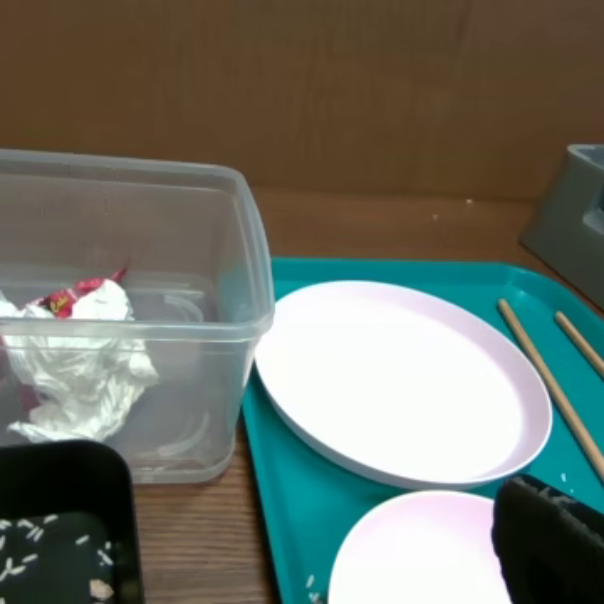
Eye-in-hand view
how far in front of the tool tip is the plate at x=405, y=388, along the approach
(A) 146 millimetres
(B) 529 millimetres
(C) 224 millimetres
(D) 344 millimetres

C

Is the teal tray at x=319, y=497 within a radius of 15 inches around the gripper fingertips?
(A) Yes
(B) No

A

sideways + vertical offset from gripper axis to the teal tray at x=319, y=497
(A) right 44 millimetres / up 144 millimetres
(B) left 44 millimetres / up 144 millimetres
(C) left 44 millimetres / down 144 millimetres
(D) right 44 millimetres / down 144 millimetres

D

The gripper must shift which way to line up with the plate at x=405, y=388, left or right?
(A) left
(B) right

B

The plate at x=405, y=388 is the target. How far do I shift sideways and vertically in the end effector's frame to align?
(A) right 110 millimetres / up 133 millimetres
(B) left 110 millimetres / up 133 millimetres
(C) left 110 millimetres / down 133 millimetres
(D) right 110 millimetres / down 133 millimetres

D

